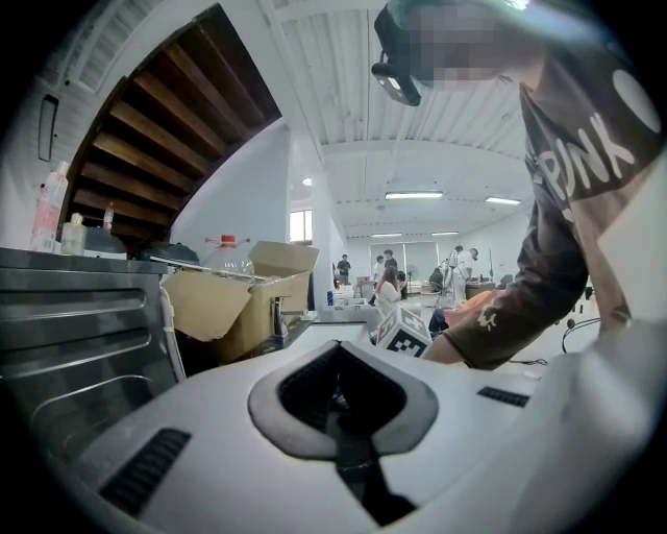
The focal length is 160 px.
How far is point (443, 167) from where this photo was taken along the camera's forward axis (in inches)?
85.26

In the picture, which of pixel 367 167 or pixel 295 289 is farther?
pixel 367 167

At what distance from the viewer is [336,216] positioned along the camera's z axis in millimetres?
3799

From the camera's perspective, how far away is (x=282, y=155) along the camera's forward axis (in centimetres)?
134.1

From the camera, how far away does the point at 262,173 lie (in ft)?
4.44

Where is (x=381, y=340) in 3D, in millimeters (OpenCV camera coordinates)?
(72, 116, 225)

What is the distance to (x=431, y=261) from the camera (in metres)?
4.34

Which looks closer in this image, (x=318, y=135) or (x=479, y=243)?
(x=318, y=135)

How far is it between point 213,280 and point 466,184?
13.857 ft

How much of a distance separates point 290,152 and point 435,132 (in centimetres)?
189.3

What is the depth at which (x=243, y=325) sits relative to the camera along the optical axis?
0.56 metres

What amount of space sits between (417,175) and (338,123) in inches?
70.65

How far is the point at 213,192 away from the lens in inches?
55.80

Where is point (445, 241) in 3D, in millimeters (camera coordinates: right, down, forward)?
(3377, -743, 4235)

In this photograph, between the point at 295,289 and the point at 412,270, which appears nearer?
the point at 295,289

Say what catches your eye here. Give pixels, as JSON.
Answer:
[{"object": "open cardboard box", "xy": [249, 298]}, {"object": "ribbed stainless-steel panel", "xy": [73, 324]}]

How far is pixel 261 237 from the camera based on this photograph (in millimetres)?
1314

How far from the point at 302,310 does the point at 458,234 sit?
5283mm
